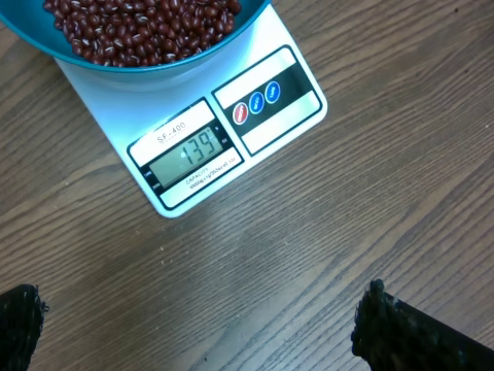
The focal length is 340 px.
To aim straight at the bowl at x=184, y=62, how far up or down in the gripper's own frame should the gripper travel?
Nudge it 55 millimeters up.

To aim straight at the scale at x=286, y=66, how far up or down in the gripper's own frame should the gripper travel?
Nudge it 43 millimeters up.

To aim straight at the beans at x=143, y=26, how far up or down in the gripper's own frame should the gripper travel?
Nudge it 71 millimeters up.

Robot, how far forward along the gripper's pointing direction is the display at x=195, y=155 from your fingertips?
Roughly 162 millimeters ahead of the tips.

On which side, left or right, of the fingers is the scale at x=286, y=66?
I'm going with right.

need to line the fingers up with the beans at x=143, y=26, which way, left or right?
Hmm, left.

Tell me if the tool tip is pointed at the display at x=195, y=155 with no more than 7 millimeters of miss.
Nope

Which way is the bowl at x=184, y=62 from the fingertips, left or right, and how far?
Approximately 9 millimeters to the left.

